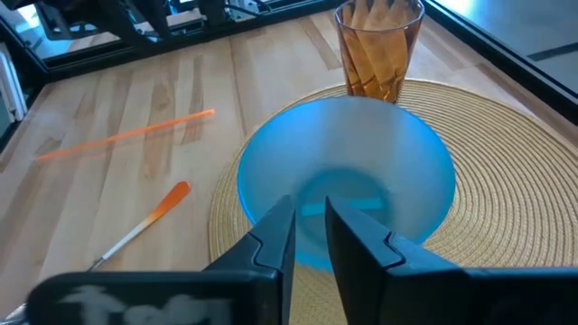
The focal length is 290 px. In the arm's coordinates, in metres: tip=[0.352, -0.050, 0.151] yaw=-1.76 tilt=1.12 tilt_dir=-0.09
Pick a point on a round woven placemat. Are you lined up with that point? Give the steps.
Round woven placemat: at (508, 227)
Going straight down, the gripper lands: below the image
Error right in the image ~ 0.151 m
Error up in the image ~ 0.070 m
Image right, in the arm's axes = (cos(yaw), sin(yaw)) = (cos(-1.76), sin(-1.76)) = (-0.188, -0.982)
Image up, in the arm's axes = (-sin(yaw), cos(yaw)) = (0.982, -0.188)
Move = error right * image right + error up * image up = 0.151 * (-0.188, -0.982) + 0.070 * (0.982, -0.188) = (0.040, -0.161) m
Target = tip + move = (0.352, -0.050) + (0.040, -0.161) = (0.392, -0.211) m
Length of the move = sqrt(0.040**2 + (-0.161)**2) = 0.166 m
Lined up (within 0.02 m)? 0.166 >= 0.02, so no
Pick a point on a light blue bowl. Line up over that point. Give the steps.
Light blue bowl: at (346, 147)
Going straight down, the gripper lands: below the image
Error right in the image ~ 0.024 m
Error up in the image ~ 0.165 m
Image right, in the arm's axes = (cos(yaw), sin(yaw)) = (cos(-1.76), sin(-1.76)) = (-0.188, -0.982)
Image up, in the arm's axes = (-sin(yaw), cos(yaw)) = (0.982, -0.188)
Move = error right * image right + error up * image up = 0.024 * (-0.188, -0.982) + 0.165 * (0.982, -0.188) = (0.158, -0.055) m
Target = tip + move = (0.352, -0.050) + (0.158, -0.055) = (0.510, -0.105) m
Length of the move = sqrt(0.158**2 + (-0.055)**2) = 0.167 m
Already lined up (within 0.02 m)? 0.167 >= 0.02, so no
